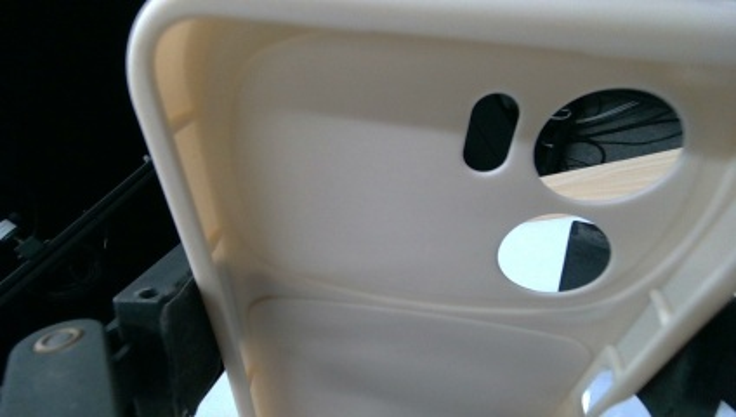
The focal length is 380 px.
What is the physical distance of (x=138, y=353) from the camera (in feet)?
0.22

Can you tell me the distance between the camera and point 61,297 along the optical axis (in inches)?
38.76

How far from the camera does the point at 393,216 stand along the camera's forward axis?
7.1 centimetres

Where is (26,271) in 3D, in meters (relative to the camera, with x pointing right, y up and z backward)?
(-0.841, -0.157, -0.926)

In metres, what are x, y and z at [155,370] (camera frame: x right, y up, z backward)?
(-0.039, -0.030, -0.068)

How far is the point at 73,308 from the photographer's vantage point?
1004mm

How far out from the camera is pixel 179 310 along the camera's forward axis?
6.9 cm

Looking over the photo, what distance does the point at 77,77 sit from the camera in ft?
3.37

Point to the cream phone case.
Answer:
[391, 261]

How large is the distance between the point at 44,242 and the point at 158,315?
1.19m

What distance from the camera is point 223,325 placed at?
0.260 feet

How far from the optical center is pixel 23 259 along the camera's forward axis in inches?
36.83
